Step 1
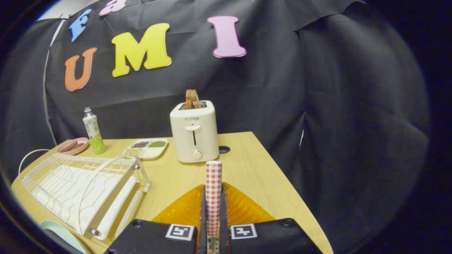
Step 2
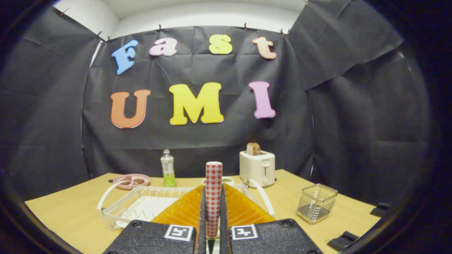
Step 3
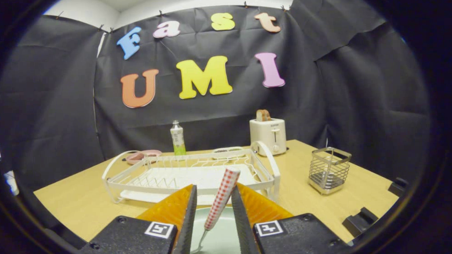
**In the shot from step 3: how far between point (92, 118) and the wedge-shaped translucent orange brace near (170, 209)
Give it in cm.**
roughly 125.7 centimeters

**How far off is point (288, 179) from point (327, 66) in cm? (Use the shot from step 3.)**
roughly 100.2 centimeters

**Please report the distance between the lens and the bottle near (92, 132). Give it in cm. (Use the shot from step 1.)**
roughly 40.4 centimeters

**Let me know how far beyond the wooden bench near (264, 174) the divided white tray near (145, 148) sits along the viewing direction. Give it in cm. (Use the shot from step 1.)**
roughly 13.4 centimeters

